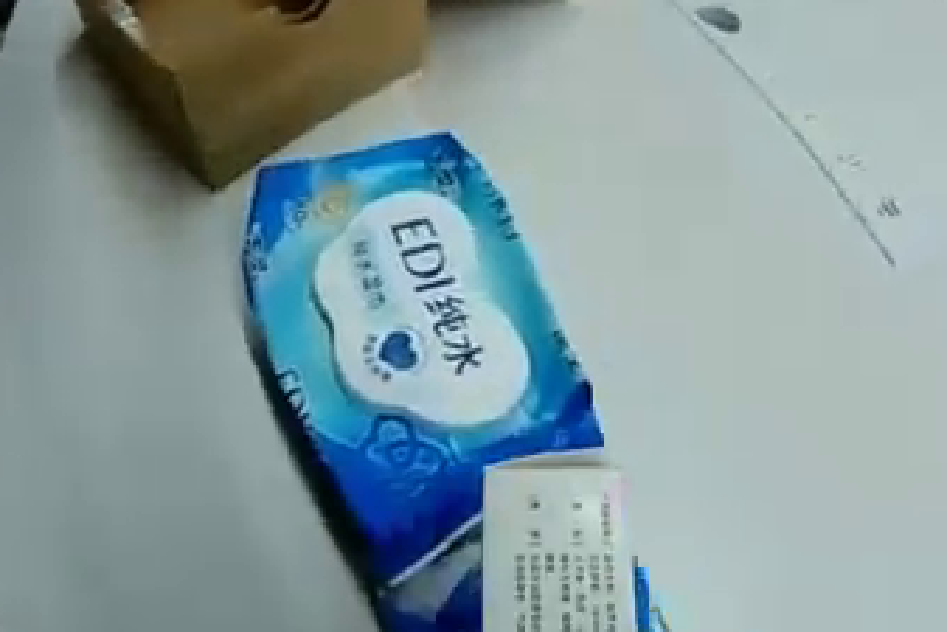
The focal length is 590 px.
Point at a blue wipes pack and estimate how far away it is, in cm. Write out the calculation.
Position in the image: (411, 341)
Edge pixels: (307, 435), (556, 324)
Span in pixels = √((556 − 307)² + (435 − 324)²) = 273 px
Actual span ≈ 10.7 cm
Depth = focal length × actual span / span in pixels = 590 × 10.7 / 273 = 23.1 cm
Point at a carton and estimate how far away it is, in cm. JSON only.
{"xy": [251, 4], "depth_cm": 32.4}
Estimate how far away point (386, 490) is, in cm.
20.1
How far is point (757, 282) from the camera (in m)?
0.313
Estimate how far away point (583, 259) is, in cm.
29.6
